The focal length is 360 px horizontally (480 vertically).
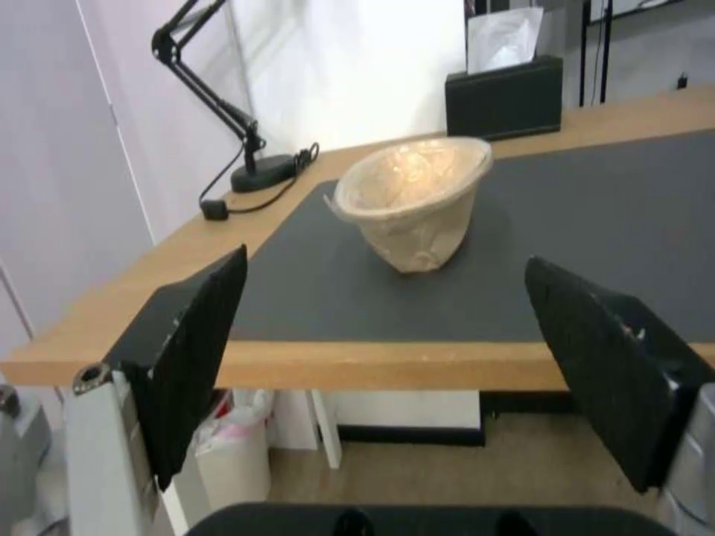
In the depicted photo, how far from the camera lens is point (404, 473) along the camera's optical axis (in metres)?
1.128

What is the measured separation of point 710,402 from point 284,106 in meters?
0.932

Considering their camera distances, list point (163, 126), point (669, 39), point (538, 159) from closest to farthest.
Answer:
1. point (538, 159)
2. point (163, 126)
3. point (669, 39)

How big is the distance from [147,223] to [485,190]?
1.020 m

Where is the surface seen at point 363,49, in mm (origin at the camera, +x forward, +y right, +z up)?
(818, 15, 376)

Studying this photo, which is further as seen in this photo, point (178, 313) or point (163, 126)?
point (163, 126)

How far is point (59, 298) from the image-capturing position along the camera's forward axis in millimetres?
841

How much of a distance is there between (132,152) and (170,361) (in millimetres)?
1168

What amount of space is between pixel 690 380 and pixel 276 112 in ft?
3.084

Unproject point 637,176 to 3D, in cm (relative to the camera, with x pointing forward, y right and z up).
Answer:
(42.8, 33.6, 8.4)

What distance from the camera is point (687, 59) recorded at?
7.584 ft

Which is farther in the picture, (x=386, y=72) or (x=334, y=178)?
(x=386, y=72)

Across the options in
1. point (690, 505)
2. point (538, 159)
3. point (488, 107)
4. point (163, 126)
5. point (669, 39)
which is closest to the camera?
point (690, 505)

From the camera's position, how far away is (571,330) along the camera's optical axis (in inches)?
3.84

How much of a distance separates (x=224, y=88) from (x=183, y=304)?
920 millimetres

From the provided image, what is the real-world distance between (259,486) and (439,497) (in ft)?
1.785

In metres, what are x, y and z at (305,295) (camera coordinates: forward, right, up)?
(0.373, -0.053, -0.019)

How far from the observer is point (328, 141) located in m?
0.903

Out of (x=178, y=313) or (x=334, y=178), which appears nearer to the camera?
(x=178, y=313)

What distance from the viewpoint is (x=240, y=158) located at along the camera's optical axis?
95.7 cm

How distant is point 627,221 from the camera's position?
35.2 cm

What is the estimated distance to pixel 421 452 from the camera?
46.01 inches

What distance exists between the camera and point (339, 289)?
14.43 inches
